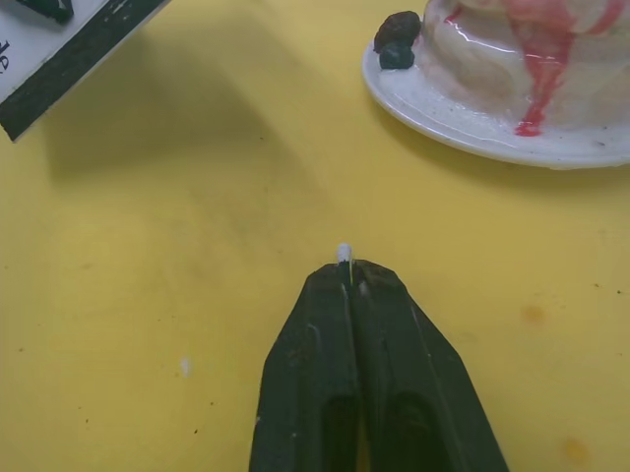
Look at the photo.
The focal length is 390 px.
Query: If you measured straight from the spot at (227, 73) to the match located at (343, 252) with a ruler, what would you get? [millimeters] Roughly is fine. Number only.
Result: 116
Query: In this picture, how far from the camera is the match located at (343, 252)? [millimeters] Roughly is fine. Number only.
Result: 110
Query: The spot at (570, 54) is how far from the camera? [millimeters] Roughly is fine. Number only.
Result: 112
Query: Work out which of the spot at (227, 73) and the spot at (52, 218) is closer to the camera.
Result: spot at (52, 218)
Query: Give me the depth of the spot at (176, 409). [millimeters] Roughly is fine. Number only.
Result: 85
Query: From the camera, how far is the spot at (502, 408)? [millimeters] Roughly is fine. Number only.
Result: 83
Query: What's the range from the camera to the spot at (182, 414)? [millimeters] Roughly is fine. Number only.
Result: 84
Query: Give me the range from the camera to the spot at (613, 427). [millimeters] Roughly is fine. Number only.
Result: 81
